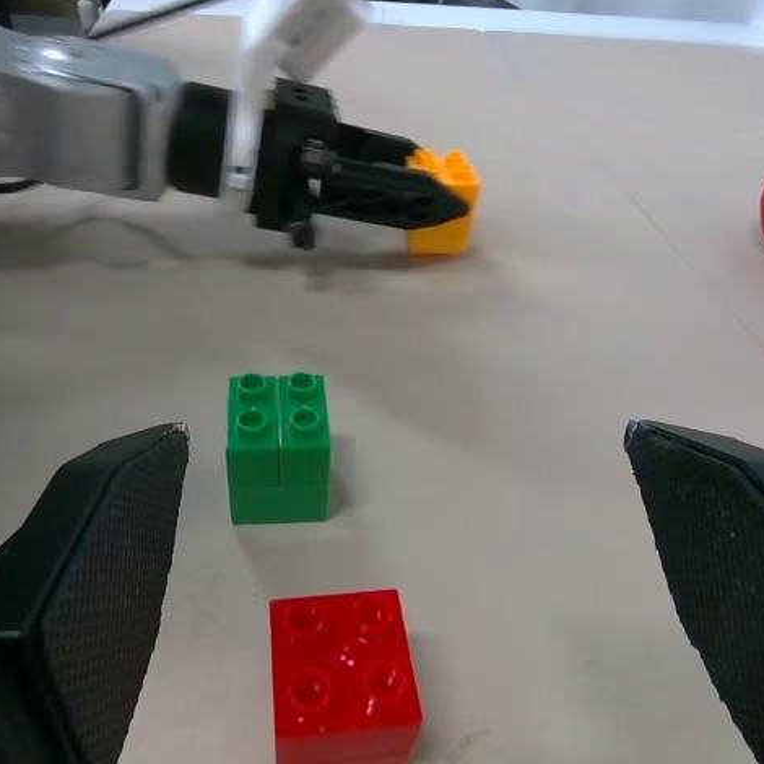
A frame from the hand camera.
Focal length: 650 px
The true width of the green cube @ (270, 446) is 0.032 m.
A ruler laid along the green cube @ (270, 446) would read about 0.050 m.
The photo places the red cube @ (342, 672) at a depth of 0.154 m.
